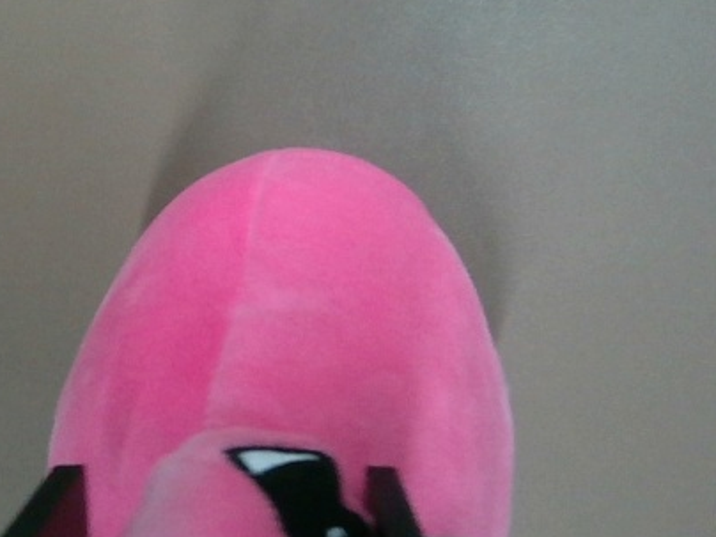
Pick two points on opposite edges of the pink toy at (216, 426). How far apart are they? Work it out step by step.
Physical span ~ 12.8 cm
Edge pixels: (52, 449), (504, 388)
Span in the image = sqrt((504 - 52)**2 + (449 - 388)**2) = 456 px
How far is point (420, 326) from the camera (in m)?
0.173
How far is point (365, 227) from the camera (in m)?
0.185
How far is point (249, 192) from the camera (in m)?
0.194
